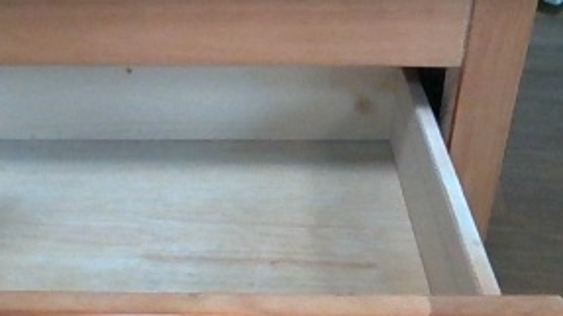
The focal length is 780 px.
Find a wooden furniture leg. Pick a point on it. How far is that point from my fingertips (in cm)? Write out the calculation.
Where the fingertips would meet: pixel (283, 300), depth ≈ 10.0 cm
Wooden furniture leg: pixel (479, 105), depth ≈ 48.7 cm
Ahead = object depth − fingertip depth = 48.7 − 10.0 = 38.7 cm
Right of the fingertips ≈ 15.3 cm
Down from the fingertips ≈ -3.5 cm
Straight-line distance = √(ahead² + right² + down²) = √(38.7² + 15.3² + (-3.5)²) = 41.8 cm
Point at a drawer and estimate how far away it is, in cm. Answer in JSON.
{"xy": [222, 258], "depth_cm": 49.0}
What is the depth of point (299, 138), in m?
0.59
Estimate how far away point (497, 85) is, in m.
0.48
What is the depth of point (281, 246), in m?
0.50
